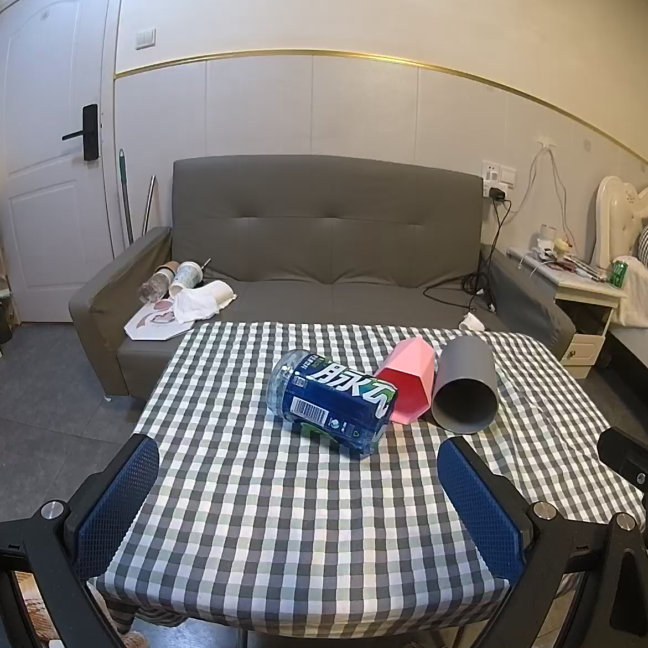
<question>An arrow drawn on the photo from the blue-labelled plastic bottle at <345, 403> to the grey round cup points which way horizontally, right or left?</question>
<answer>right</answer>
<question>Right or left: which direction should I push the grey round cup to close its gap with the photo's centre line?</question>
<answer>left</answer>
